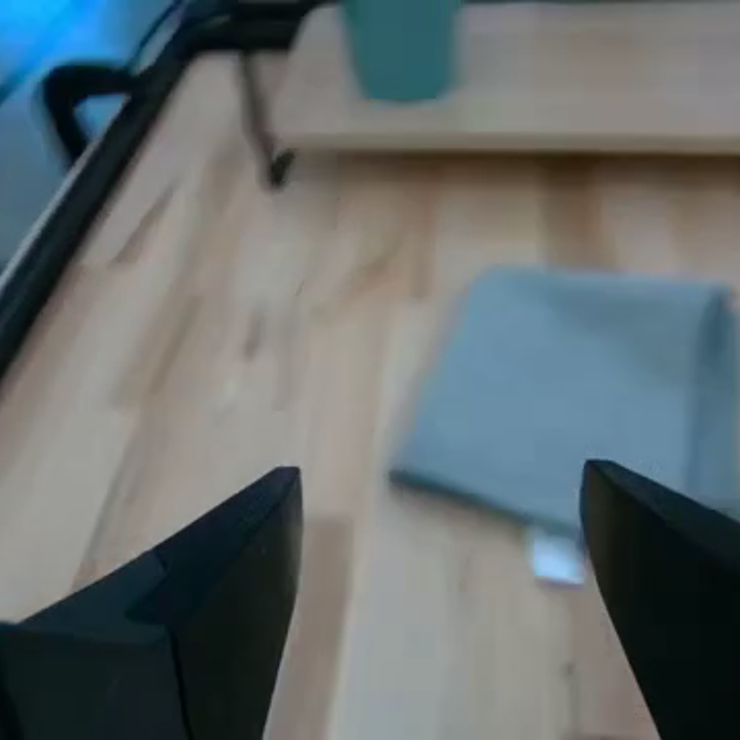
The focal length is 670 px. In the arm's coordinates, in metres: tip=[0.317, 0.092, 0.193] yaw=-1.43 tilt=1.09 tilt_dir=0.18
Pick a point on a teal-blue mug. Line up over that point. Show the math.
Teal-blue mug: at (391, 75)
Where the gripper would land: below the picture
Error right in the picture ≈ -0.010 m
Error up in the picture ≈ 0.391 m
Picture right, in the arm's axes = (cos(yaw), sin(yaw)) = (cos(-1.43), sin(-1.43)) = (0.140, -0.990)
Picture up, in the arm's axes = (-sin(yaw), cos(yaw)) = (0.990, 0.140)
Move = error right * picture right + error up * picture up = -0.010 * (0.140, -0.990) + 0.391 * (0.990, 0.140) = (0.386, 0.065) m
New position = tip + move = (0.317, 0.092) + (0.386, 0.065) = (0.703, 0.157) m
Length of the move = sqrt(0.386^2 + 0.065^2) = 0.391 m
Lined up already (within 0.02 m)? 0.391 >= 0.02, so no
